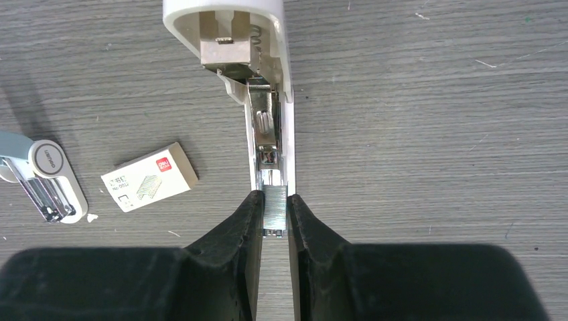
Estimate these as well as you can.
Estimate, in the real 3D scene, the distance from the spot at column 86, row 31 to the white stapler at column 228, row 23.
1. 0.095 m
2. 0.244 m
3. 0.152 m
3.
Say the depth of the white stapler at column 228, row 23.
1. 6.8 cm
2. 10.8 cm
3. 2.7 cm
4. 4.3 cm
1.
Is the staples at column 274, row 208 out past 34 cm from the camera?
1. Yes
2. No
2.
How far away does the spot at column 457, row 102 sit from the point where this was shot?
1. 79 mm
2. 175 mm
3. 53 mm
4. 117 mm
2.
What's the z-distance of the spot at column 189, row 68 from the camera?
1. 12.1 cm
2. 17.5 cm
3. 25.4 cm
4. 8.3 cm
2.
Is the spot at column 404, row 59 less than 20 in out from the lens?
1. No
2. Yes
2.
